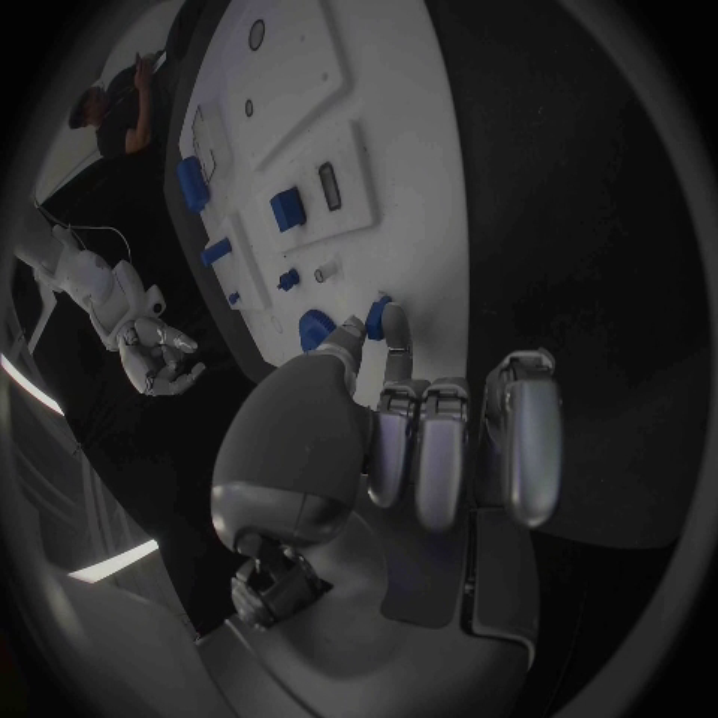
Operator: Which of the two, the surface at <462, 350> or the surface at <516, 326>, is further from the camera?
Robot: surface at <462, 350>
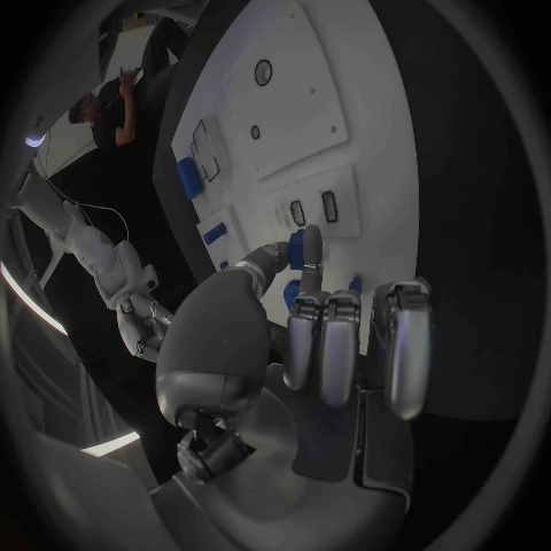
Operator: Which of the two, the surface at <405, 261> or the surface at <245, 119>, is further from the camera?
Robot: surface at <245, 119>
